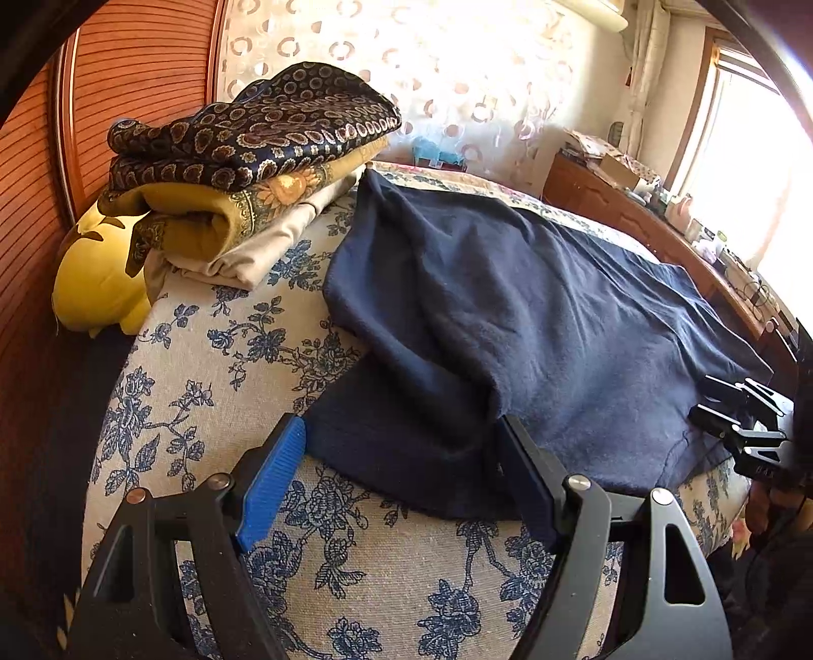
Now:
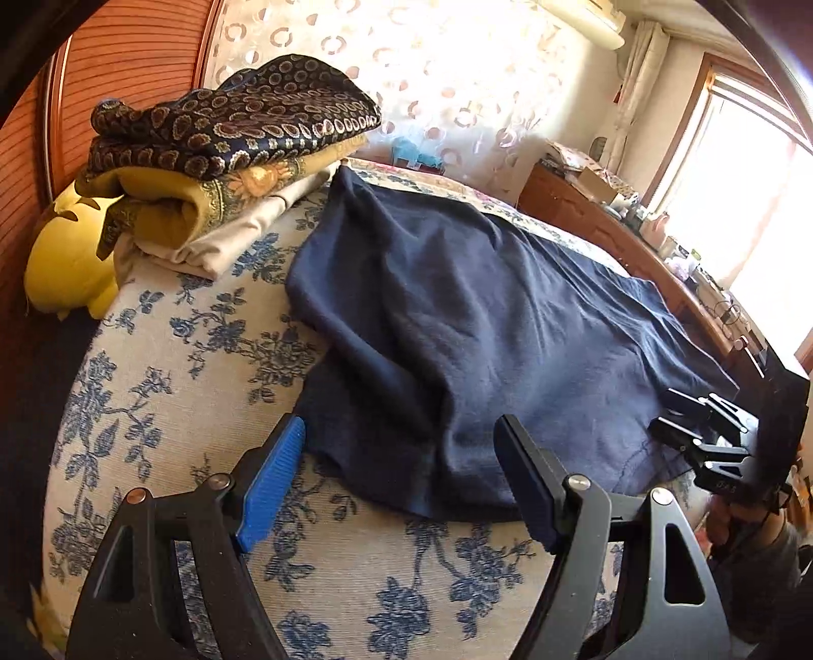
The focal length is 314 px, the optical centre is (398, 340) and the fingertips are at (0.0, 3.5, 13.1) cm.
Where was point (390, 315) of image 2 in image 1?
[430, 315]
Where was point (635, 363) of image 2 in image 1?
[672, 351]
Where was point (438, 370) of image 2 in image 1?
[483, 369]
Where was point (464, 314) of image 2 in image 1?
[504, 310]
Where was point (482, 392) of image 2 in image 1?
[527, 388]
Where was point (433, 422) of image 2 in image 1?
[478, 421]
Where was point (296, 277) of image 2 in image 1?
[332, 283]
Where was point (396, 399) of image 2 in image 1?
[437, 400]
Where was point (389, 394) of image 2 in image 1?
[428, 395]
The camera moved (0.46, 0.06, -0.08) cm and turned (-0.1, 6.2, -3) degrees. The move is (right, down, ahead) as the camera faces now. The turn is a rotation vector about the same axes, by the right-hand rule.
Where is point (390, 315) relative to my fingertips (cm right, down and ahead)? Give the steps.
Match in image 1: (430, 315)
Lens distortion: small
With the camera's turn undone = (430, 315) rotated by (0.1, -6.2, 3) degrees = (397, 315)
Disparity in x = 397 − 390 = 7 px, too small to triangulate
Estimated depth ≈ 16.5 cm
Right of the camera = (x − centre x) × depth / focal length = (390 − 398) × 16.5 / 314 = -0.4 cm
Down from the camera = (y − centre y) × depth / focal length = (315 − 340) × 16.5 / 314 = -1.3 cm
Offset = (right, down, depth) − fingertips = (-0.4, -1.3, 16.5) − (0.0, 3.5, 13.1) = (-0.4, -4.8, 3.4) cm
Is that point where the fingertips would close? no
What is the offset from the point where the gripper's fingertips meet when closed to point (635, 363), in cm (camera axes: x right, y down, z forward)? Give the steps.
Match in image 1: (672, 351)
Lens distortion: too large to triangulate
Estimated depth ≈ 21.7 cm
Right of the camera ≈ 20.8 cm
Down from the camera ≈ 2.0 cm
Offset = (right, down, depth) − fingertips = (20.8, 2.0, 21.7) − (0.0, 3.5, 13.1) = (20.8, -1.5, 8.6) cm
Is that point where the fingertips would close? no
